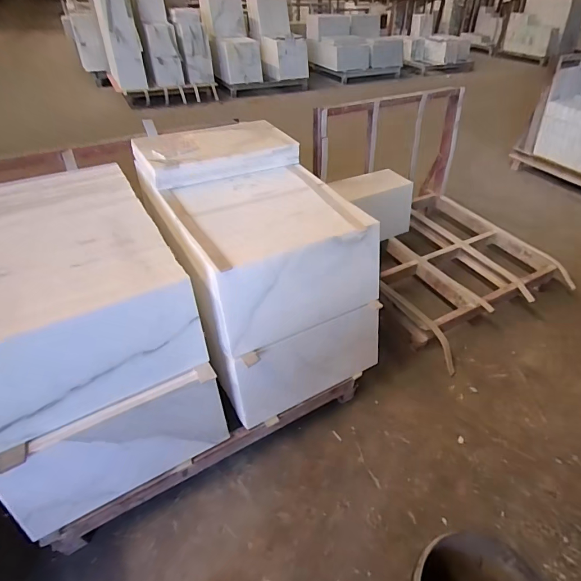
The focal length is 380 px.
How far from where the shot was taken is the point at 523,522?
1.394 meters

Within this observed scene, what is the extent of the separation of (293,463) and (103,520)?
0.676 metres

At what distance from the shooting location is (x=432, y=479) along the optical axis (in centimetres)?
150.2

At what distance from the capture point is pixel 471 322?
2.130 m

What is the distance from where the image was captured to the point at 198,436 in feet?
4.248

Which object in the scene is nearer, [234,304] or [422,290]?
[234,304]

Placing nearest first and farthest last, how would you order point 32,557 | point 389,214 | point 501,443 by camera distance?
1. point 32,557
2. point 501,443
3. point 389,214

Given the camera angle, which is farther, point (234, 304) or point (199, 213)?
point (199, 213)

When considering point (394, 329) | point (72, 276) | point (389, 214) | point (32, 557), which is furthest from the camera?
point (389, 214)

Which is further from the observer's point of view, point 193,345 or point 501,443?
point 501,443

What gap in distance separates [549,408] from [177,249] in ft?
5.873

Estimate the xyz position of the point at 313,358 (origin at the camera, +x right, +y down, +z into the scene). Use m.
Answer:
(0.085, 0.254, 1.427)

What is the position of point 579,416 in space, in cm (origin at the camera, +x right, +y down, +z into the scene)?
(132.6, 57.6, 175.8)

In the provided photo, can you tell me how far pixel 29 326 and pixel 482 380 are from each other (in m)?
1.857

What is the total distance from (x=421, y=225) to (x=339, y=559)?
6.479 ft

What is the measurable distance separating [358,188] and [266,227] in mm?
1092

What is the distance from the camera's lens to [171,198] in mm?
1349

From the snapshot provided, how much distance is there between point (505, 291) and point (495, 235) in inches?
24.41

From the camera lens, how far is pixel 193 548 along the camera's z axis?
4.274 feet

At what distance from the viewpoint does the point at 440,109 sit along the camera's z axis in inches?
99.41

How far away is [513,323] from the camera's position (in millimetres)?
2190

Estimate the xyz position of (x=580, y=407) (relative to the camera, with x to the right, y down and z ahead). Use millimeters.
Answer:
(1348, 541, 1780)

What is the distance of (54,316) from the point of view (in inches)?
40.95
